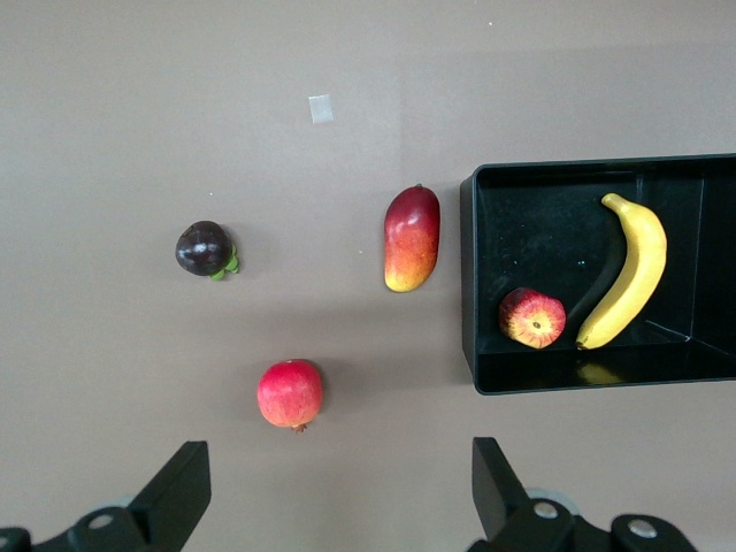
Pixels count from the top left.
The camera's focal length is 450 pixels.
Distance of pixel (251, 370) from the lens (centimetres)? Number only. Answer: 56.8
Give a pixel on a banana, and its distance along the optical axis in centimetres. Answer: (631, 273), 53.1 centimetres
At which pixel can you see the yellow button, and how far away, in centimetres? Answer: not visible
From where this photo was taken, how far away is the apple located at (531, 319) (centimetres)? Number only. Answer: 50.1
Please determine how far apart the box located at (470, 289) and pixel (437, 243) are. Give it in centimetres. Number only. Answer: 6.7
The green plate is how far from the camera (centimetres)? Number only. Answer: green plate not found
